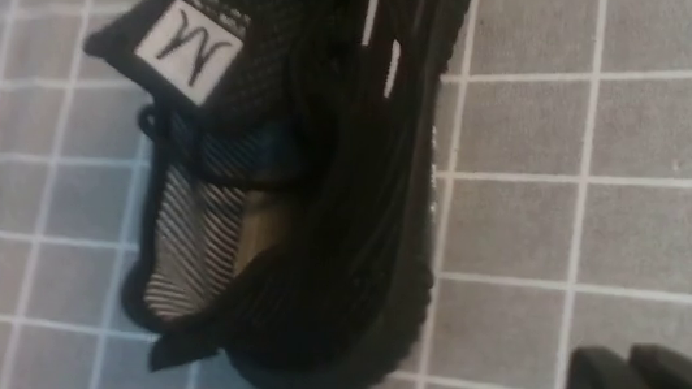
(1) Give me the width of the white label at (x=189, y=47), please.
[A] 90 millimeters
[B] 50 millimeters
[C] 27 millimeters
Solution: C
(2) Can you tell how far the white label at (x=189, y=47) is from the camera?
[A] 165 millimeters
[B] 106 millimeters
[C] 259 millimeters
Solution: C
